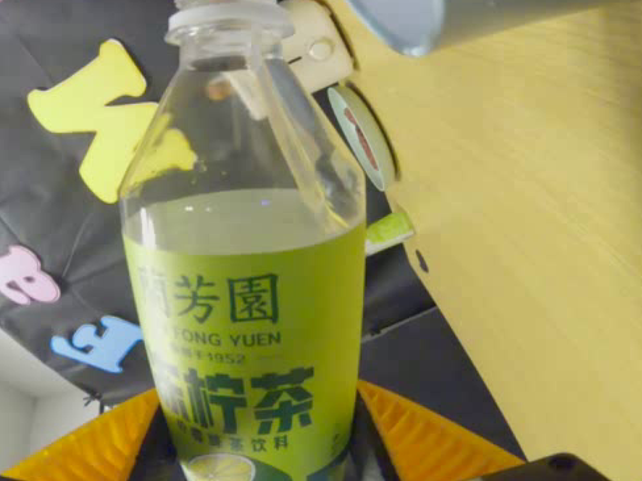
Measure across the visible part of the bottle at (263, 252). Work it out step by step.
Actual span ≈ 5.4 cm
Edge pixels: (126, 252), (363, 252)
Span in the image = 363 - 126 = 237 px
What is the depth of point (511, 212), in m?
0.365
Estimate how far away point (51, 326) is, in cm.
126.6
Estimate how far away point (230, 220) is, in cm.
8.4
